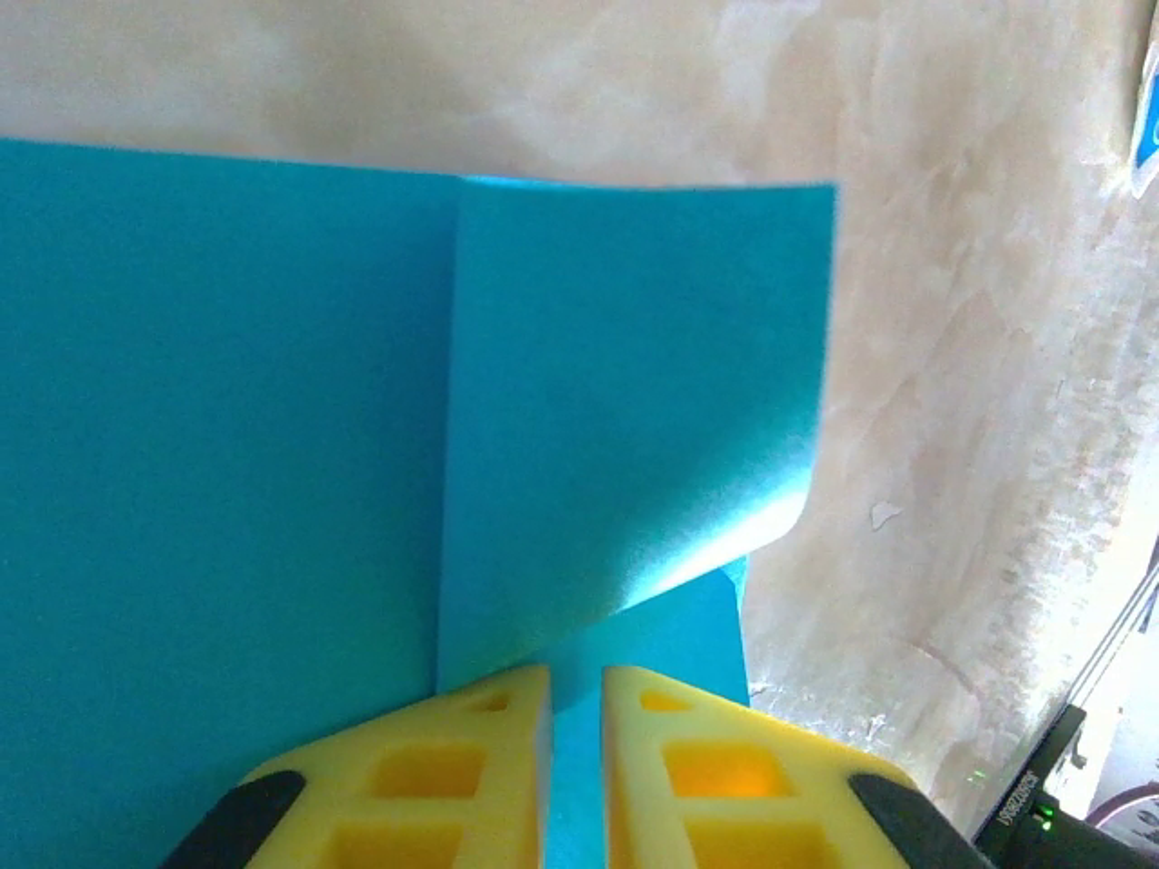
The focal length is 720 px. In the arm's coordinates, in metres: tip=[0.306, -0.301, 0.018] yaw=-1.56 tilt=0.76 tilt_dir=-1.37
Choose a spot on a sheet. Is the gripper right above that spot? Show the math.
Sheet: at (218, 453)
Spot straight below the gripper: (573, 700)
Error right in the image ≈ -0.039 m
Error up in the image ≈ 0.043 m
Image right, in the arm's axes = (cos(yaw), sin(yaw)) = (cos(-1.56), sin(-1.56)) = (0.011, -1.000)
Image up, in the arm's axes = (-sin(yaw), cos(yaw)) = (1.000, 0.011)
Move = error right · image right + error up · image up = -0.039 · (0.011, -1.000) + 0.043 · (1.000, 0.011) = (0.043, 0.039) m
Target = tip + move = (0.306, -0.301) + (0.043, 0.039) = (0.349, -0.262) m
Length of the move = √(0.043² + 0.039²) = 0.058 m
Lined up (within 0.02 m)? 0.058 ≥ 0.02, so no
